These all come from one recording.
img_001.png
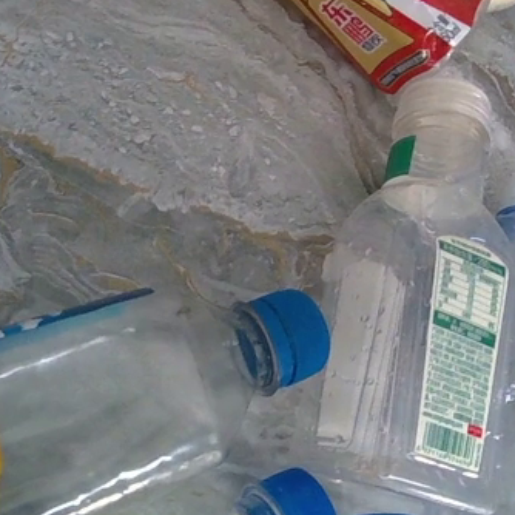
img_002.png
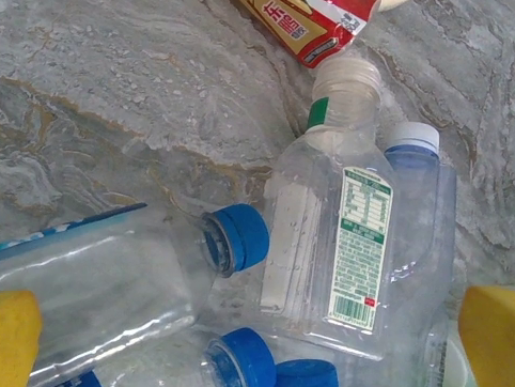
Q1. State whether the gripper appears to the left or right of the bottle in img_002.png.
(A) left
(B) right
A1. (B)

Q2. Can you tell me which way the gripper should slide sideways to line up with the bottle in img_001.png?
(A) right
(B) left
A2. (B)

